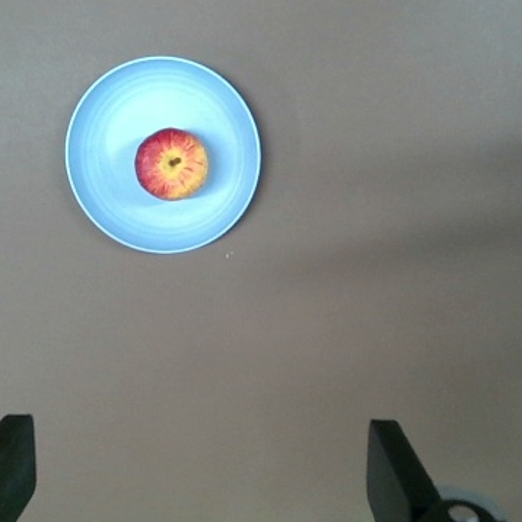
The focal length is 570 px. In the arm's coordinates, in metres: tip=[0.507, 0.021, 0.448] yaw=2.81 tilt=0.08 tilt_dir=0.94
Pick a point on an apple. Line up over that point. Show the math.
Apple: at (174, 165)
Where the gripper would land: (238, 227)
Gap right in the image: about -0.057 m
Gap up in the image: about 0.070 m
Image right, in the arm's axes = (cos(yaw), sin(yaw)) = (cos(2.81), sin(2.81)) = (-0.946, 0.326)
Image up, in the arm's axes = (-sin(yaw), cos(yaw)) = (-0.326, -0.946)
Move = gap right * image right + gap up * image up = -0.057 * (-0.946, 0.326) + 0.070 * (-0.326, -0.946) = (0.031, -0.085) m
Target = tip + move = (0.507, 0.021) + (0.031, -0.085) = (0.538, -0.064) m
Distance to move = sqrt(0.031^2 + (-0.085)^2) = 0.090 m
Lined up before moving (within 0.02 m)? 0.090 >= 0.02, so no
